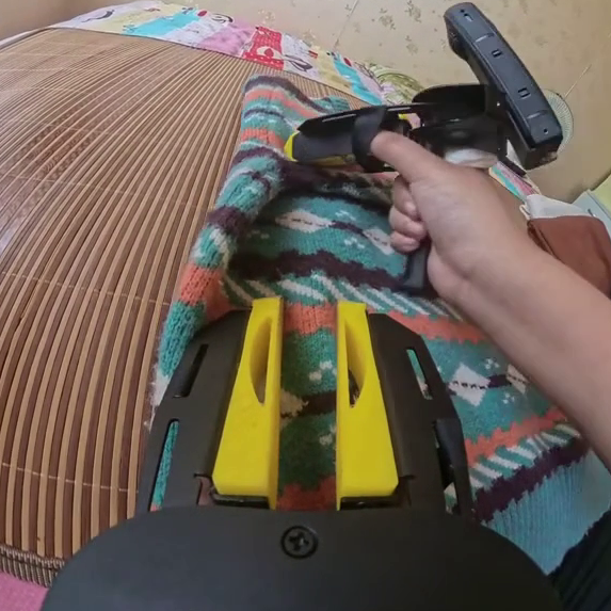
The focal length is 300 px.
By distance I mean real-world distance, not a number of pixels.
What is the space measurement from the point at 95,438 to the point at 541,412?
371 millimetres

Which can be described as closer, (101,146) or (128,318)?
(128,318)

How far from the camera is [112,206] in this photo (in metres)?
0.209

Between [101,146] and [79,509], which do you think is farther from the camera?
[101,146]

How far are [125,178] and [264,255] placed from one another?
155 millimetres

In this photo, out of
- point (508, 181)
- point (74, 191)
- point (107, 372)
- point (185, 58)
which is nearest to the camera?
point (107, 372)

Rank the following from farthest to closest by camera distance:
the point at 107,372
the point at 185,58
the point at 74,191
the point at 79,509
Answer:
the point at 185,58 > the point at 74,191 > the point at 107,372 > the point at 79,509

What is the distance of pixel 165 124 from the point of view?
1.014 feet

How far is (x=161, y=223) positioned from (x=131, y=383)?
13.1 cm

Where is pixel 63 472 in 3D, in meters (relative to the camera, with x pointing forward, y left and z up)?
(0.105, 0.118, -0.080)

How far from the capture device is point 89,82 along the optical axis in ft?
1.021

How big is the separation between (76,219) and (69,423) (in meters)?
0.154

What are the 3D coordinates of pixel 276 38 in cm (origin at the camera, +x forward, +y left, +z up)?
(100.3, 13.3, 114.9)

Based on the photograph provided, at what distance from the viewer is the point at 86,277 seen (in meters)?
0.168

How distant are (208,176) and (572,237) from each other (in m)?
0.941

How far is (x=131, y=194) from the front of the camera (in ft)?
0.735

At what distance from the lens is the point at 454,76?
4.240 ft

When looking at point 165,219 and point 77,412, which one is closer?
point 77,412

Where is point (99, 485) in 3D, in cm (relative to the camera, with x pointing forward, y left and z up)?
(11.0, 9.9, -8.5)

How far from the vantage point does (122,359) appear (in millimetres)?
151

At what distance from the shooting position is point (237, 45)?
715mm

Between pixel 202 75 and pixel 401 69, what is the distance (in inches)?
54.91

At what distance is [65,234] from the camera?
0.583 ft
